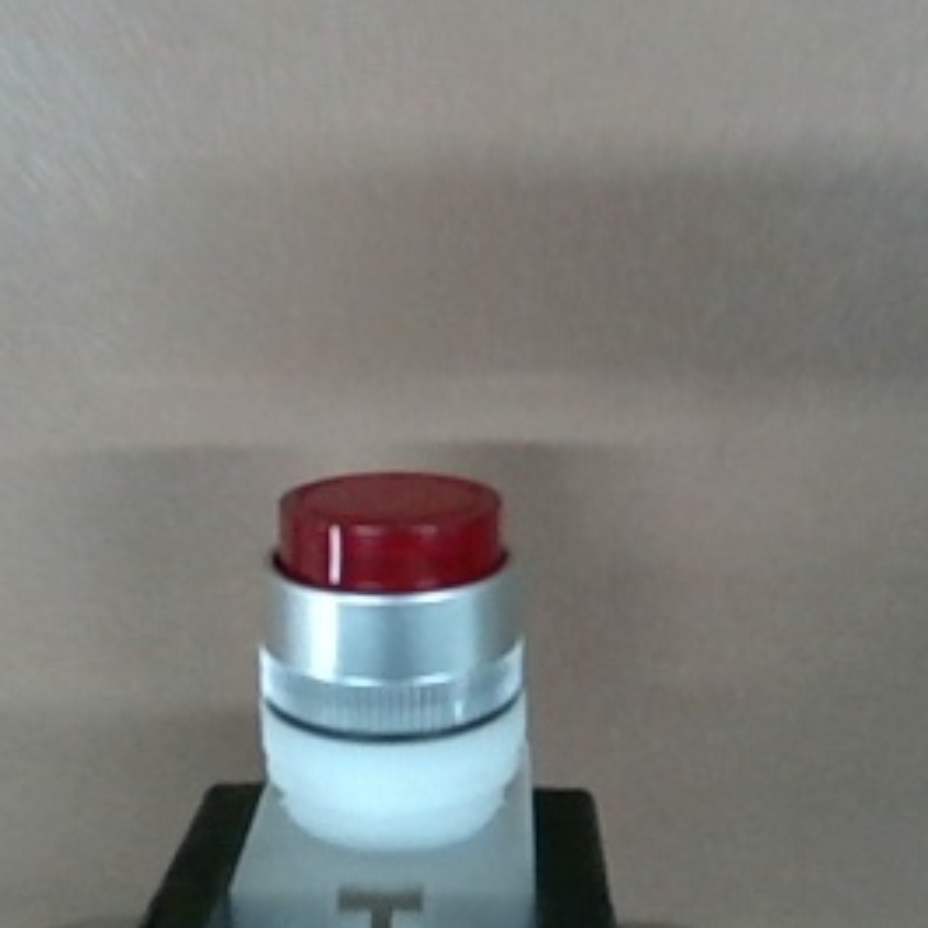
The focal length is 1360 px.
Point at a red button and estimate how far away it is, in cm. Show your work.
Position in the image: (393, 530)
Endpoints: (281, 532), (499, 532)
Size in the image = 499 - 281 = 218 px
Physical size ≈ 2.2 cm
Depth = focal length × physical size / size in the image = 1360 × 2.2 / 218 = 13.7 cm
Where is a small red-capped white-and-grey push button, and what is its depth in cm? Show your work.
Position in the image: (393, 607)
Endpoints: (264, 660), (520, 660)
Size in the image = 520 - 264 = 256 px
Physical size ≈ 2.7 cm
Depth = focal length × physical size / size in the image = 1360 × 2.7 / 256 = 14.3 cm
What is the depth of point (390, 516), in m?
0.138
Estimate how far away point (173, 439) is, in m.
0.181
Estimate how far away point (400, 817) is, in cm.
13.8
